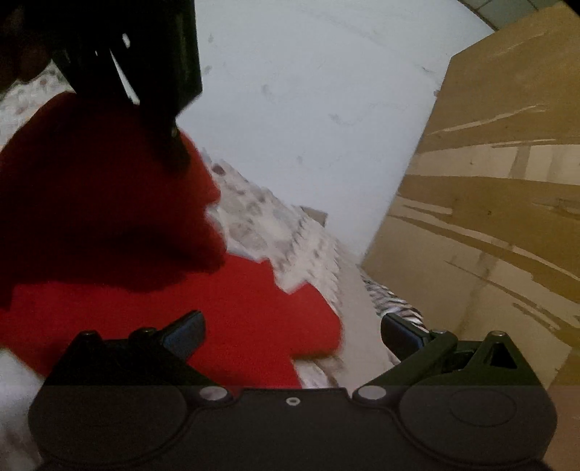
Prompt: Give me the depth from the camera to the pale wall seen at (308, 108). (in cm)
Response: 144

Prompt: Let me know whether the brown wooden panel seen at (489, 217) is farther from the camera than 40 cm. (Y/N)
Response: Y

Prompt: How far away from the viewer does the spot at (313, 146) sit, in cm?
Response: 149

